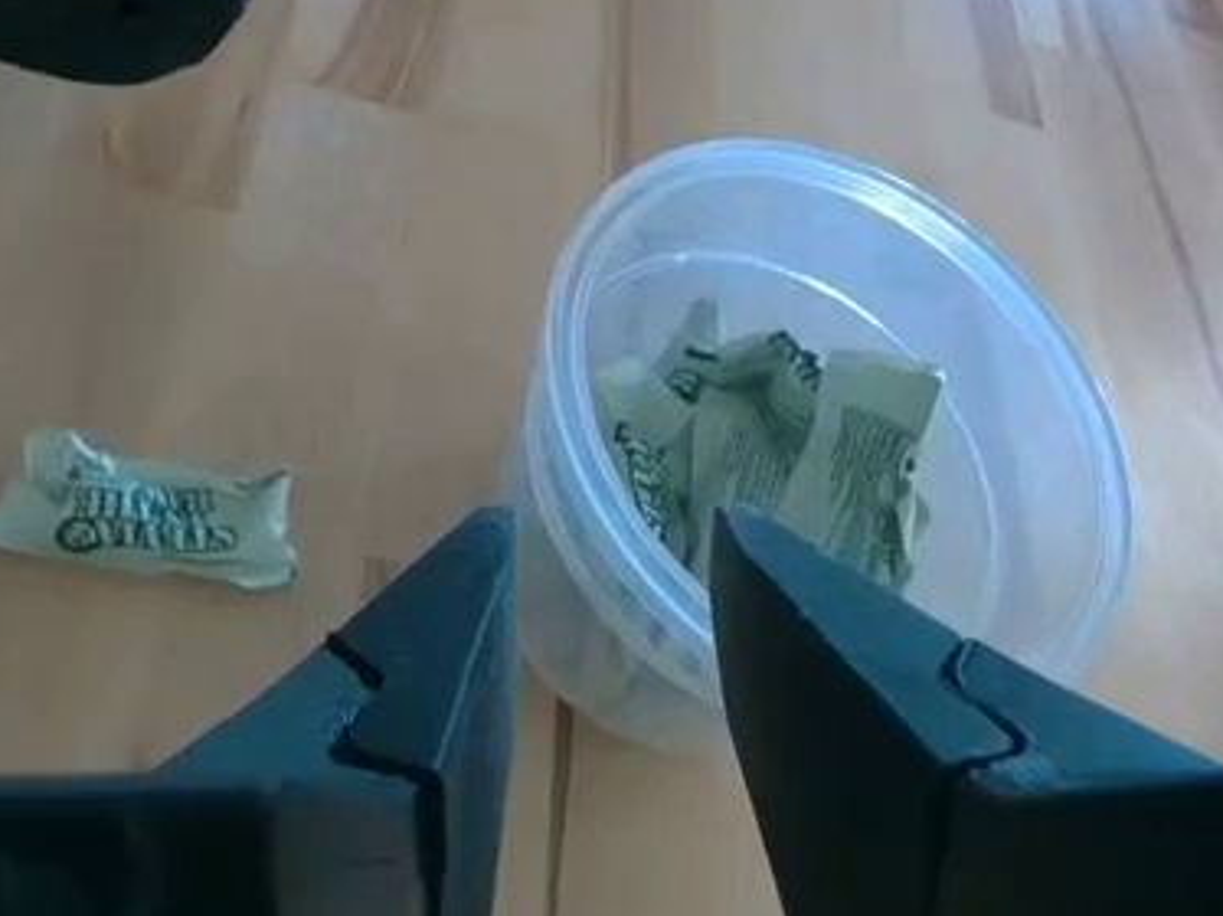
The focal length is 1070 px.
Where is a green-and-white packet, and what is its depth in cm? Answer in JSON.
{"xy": [96, 508], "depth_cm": 20.1}
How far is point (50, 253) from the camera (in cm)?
23.4
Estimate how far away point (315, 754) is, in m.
0.061
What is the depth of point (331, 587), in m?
0.217
